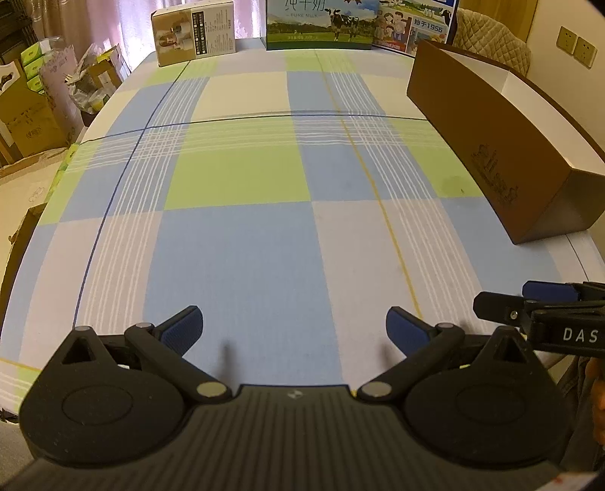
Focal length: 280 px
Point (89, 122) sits 34 in from the camera.
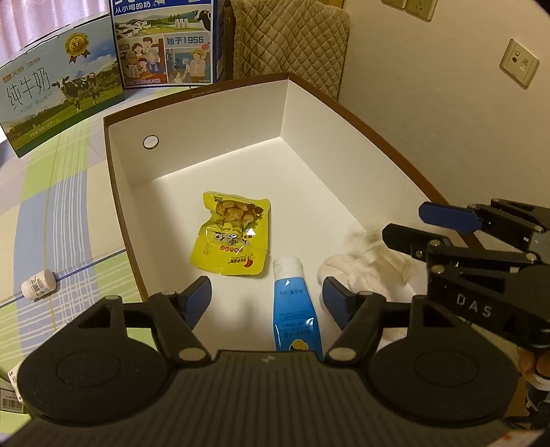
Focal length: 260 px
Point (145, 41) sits 15 in from the camera.
